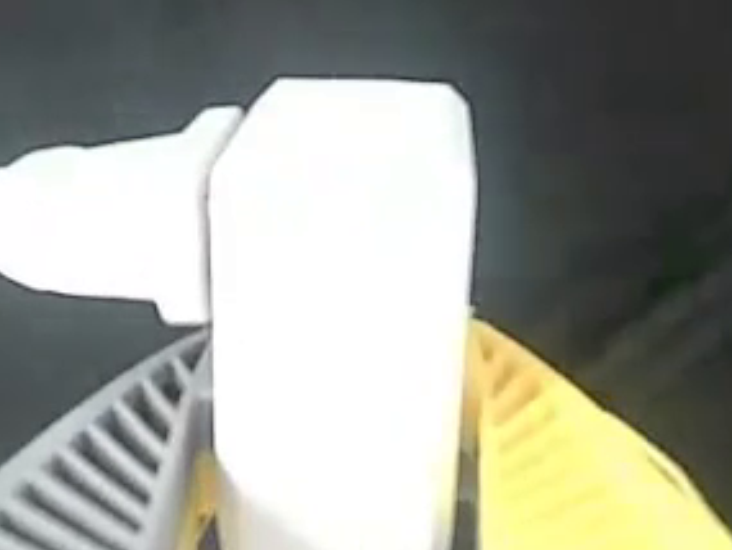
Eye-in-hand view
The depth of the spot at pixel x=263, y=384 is eleven centimetres.
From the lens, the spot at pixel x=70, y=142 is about nineteen centimetres away.
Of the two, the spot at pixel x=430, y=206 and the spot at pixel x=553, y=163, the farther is the spot at pixel x=553, y=163.
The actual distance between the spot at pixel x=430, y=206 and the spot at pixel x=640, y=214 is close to nine centimetres.
